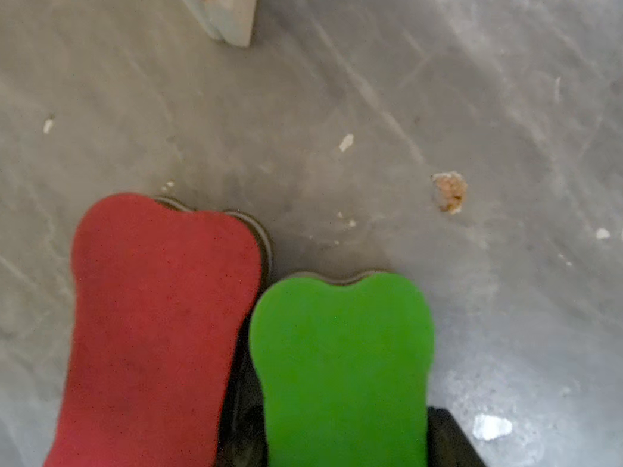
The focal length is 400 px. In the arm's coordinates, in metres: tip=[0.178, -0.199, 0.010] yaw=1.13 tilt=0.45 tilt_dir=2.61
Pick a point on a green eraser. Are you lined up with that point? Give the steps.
Green eraser: at (343, 340)
Where the gripper would land: (341, 429)
Offset right in the picture ≈ 0.000 m
Offset up in the picture ≈ 0.024 m
Picture right, in the arm's axes = (cos(yaw), sin(yaw)) = (cos(1.13), sin(1.13)) = (0.427, 0.904)
Picture up, in the arm's axes = (-sin(yaw), cos(yaw)) = (-0.904, 0.427)
Move = offset right × picture right + offset up × picture up = 0.000 × (0.427, 0.904) + 0.024 × (-0.904, 0.427) = (-0.022, 0.010) m
New position = tip + move = (0.178, -0.199) + (-0.022, 0.010) = (0.156, -0.189) m
Distance to move = √((-0.022)² + 0.010²) = 0.024 m
Lined up (within 0.02 m)? 0.024 ≥ 0.02, so no
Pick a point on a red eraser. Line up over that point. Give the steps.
Red eraser: at (156, 354)
Where the gripper would land: (341, 429)
Offset right in the picture ≈ -0.041 m
Offset up in the picture ≈ 0.021 m
Picture right, in the arm's axes = (cos(yaw), sin(yaw)) = (cos(1.13), sin(1.13)) = (0.427, 0.904)
Picture up, in the arm's axes = (-sin(yaw), cos(yaw)) = (-0.904, 0.427)
Move = offset right × picture right + offset up × picture up = -0.041 × (0.427, 0.904) + 0.021 × (-0.904, 0.427) = (-0.036, -0.028) m
New position = tip + move = (0.178, -0.199) + (-0.036, -0.028) = (0.142, -0.227) m
Distance to move = √((-0.036)² + (-0.028)²) = 0.046 m
Already lined up (within 0.02 m)? 0.046 ≥ 0.02, so no
